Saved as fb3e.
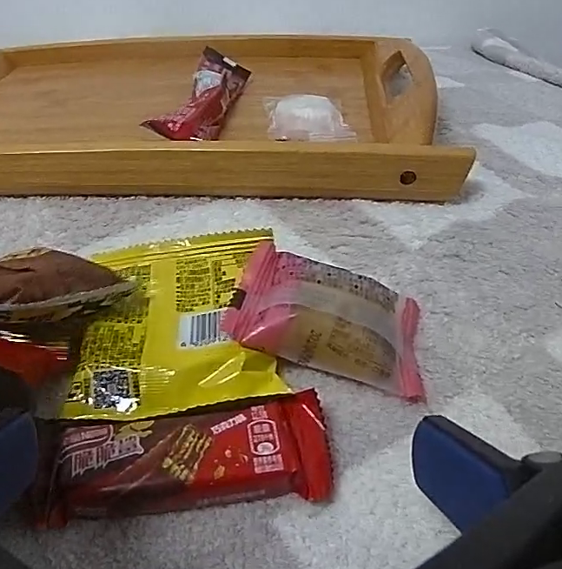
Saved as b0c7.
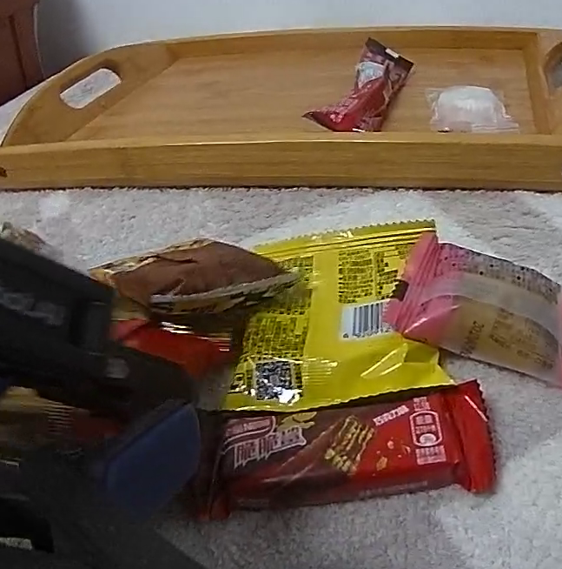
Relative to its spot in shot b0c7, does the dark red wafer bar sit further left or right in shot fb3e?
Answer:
Left
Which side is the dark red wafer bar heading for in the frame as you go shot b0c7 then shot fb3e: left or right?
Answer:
Left
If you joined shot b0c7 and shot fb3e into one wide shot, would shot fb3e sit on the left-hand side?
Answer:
No
